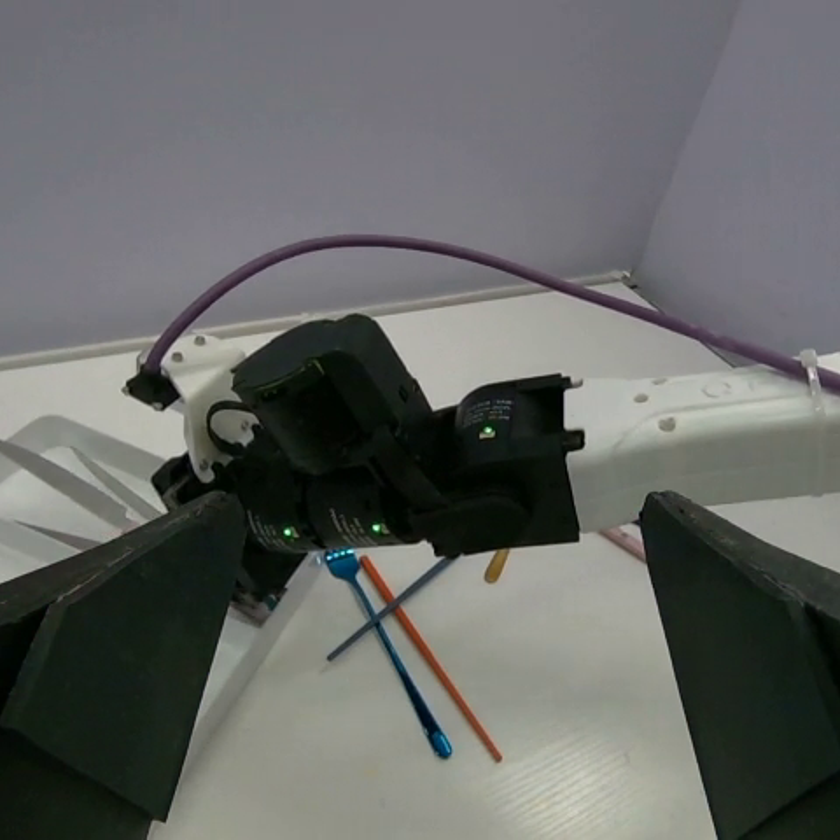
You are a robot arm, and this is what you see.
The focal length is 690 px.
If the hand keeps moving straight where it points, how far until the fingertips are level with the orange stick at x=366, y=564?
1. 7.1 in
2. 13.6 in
1

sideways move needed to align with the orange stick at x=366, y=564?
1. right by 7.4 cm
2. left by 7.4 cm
2

